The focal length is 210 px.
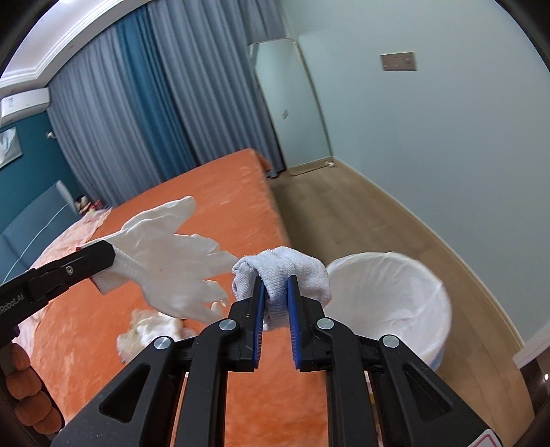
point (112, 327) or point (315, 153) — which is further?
point (315, 153)

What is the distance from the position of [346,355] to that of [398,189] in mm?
1352

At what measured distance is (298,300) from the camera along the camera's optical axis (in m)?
0.09

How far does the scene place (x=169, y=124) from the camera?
1632 millimetres

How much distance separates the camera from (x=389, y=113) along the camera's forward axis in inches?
36.66

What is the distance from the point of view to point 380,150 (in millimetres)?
1184

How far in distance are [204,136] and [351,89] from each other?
1.36 m

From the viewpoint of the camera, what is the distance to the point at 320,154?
2.09 metres

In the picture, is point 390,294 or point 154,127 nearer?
point 390,294

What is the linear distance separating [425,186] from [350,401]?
3.828 feet

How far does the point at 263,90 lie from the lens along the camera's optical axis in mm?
1707

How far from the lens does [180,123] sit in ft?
5.50

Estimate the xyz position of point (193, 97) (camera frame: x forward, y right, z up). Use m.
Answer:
(1.567, -0.766, 1.231)

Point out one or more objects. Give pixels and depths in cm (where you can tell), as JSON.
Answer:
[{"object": "mirror", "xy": [292, 102]}, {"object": "glove", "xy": [172, 254], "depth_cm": 14.5}, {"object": "white liner", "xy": [395, 296], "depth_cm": 41.5}, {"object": "rolled pale grey sock", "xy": [282, 268]}]

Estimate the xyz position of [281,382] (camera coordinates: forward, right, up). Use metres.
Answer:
(0.275, 0.008, -0.237)

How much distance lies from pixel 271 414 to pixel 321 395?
0.08 metres

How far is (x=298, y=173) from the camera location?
2075 mm

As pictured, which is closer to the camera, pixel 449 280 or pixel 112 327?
pixel 112 327
